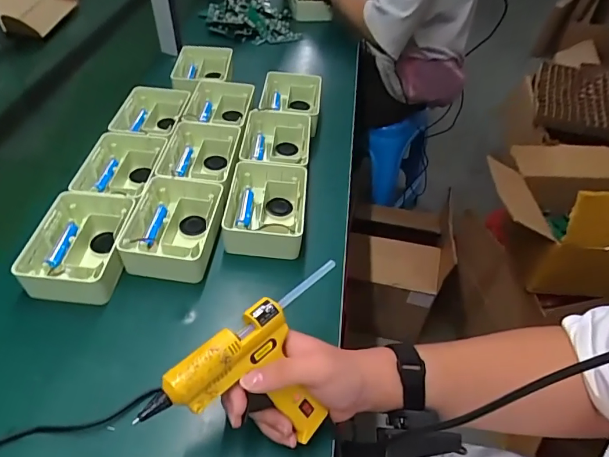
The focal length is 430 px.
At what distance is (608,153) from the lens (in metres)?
1.221

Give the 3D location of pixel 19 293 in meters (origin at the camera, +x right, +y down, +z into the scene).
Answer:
(-0.342, 0.078, 0.487)

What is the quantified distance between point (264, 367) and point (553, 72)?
1921 mm

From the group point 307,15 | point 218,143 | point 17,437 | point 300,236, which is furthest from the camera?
point 307,15

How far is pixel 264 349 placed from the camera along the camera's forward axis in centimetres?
37.4

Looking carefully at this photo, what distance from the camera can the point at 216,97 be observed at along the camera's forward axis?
0.796 m

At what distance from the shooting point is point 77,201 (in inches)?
21.87

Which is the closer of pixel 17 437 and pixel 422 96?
pixel 17 437

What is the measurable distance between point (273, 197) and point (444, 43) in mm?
760

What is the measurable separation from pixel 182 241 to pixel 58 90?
1.940ft

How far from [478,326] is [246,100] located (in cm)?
89.8

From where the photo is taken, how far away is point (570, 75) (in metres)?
1.768

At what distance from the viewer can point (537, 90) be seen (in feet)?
5.681

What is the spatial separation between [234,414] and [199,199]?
0.328 meters

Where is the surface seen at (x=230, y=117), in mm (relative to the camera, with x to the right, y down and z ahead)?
(-139, -207, 789)

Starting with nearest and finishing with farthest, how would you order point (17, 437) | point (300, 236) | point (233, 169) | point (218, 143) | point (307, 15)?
point (17, 437), point (300, 236), point (233, 169), point (218, 143), point (307, 15)

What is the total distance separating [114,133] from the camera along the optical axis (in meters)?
0.648

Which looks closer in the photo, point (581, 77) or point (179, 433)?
point (179, 433)

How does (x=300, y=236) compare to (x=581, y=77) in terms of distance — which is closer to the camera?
(x=300, y=236)

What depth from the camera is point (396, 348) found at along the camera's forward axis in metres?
0.430

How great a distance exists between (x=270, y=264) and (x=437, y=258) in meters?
0.720

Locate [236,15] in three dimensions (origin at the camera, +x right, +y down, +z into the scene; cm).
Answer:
(-16.8, -52.0, 103.5)

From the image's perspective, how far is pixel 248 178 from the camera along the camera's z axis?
635mm
